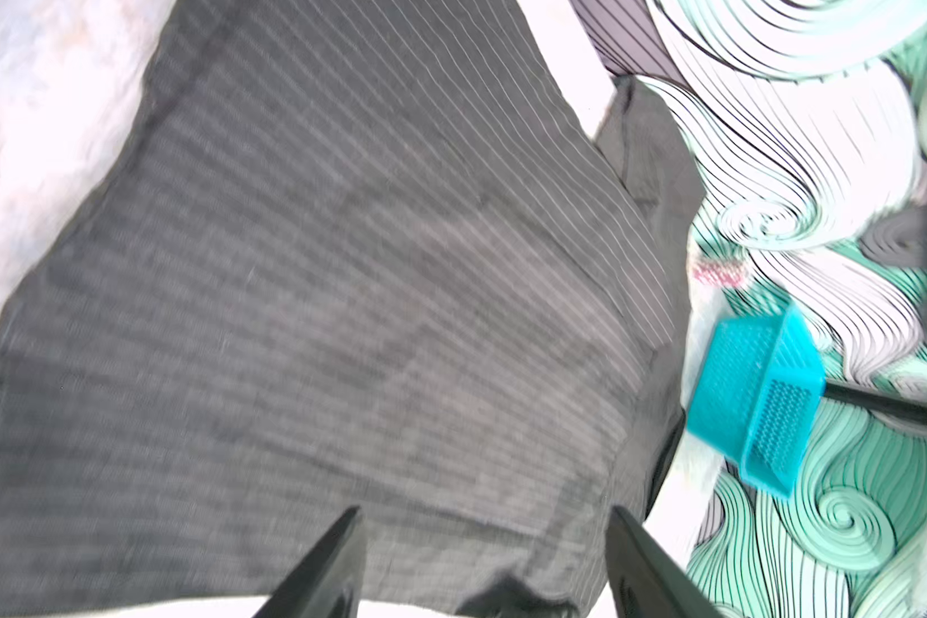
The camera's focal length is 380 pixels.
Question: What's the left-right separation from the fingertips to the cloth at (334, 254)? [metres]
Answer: About 0.102 m left, I think.

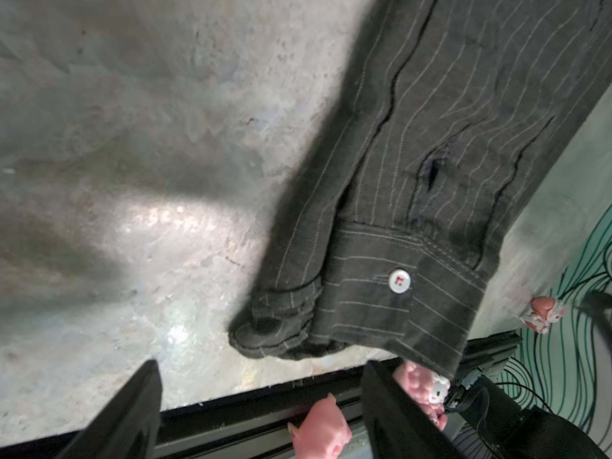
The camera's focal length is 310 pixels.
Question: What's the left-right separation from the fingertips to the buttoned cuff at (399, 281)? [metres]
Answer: About 0.076 m right, I think.

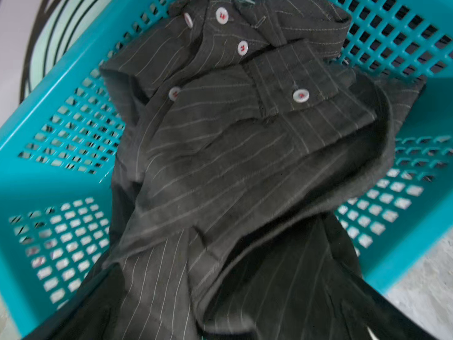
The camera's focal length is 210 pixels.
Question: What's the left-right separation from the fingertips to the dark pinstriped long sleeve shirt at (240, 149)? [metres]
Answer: About 0.014 m right, I think.

